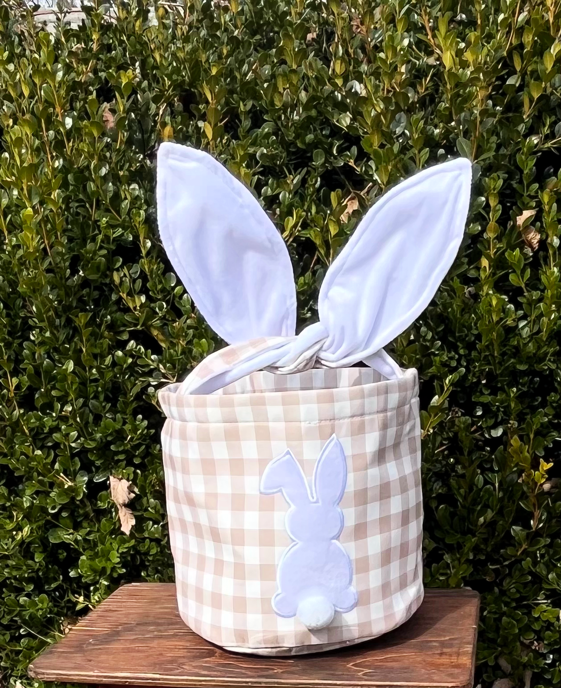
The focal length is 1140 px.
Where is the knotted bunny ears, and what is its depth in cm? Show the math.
Location: (264, 269)
Edge pixels: (165, 247), (445, 271)
Apparent size = √((445 - 165)² + (271 - 247)²) = 281 px
Actual size ≈ 25.2 cm
Distance from the camera = focal length · actual size / apparent size = 1140 · 25.2 / 281 = 102.2 cm
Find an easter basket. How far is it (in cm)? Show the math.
Location: (298, 415)
Edge pixels: (253, 198), (288, 652)
Apparent size = √((288 - 253)² + (652 - 198)²) = 455 px
Actual size ≈ 40.1 cm
Distance from the camera = focal length · actual size / apparent size = 1140 · 40.1 / 455 = 100.5 cm
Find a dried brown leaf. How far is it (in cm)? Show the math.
Location: (122, 500)
Edge pixels: (117, 477), (129, 533)
Apparent size = √((129 - 117)² + (533 - 477)²) = 57 px
Actual size ≈ 6.7 cm
Distance from the camera = focal length · actual size / apparent size = 1140 · 6.7 / 57 = 134.0 cm
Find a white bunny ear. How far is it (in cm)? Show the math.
Location: (394, 261)
Edge pixels: (327, 362), (464, 158)
Apparent size = √((464 - 327)² + (362 - 158)²) = 246 px
Actual size ≈ 21.9 cm
Distance from the camera = focal length · actual size / apparent size = 1140 · 21.9 / 246 = 101.5 cm
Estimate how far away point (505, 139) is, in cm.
127.5
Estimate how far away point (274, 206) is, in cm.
134.0
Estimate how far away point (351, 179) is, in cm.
136.5
